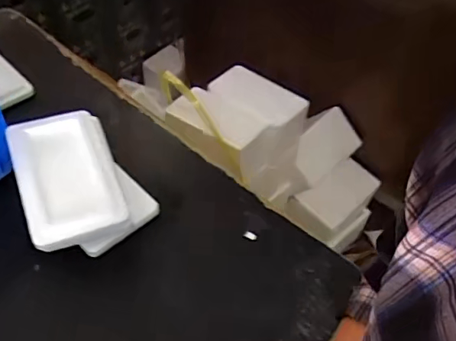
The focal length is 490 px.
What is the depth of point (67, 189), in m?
0.660
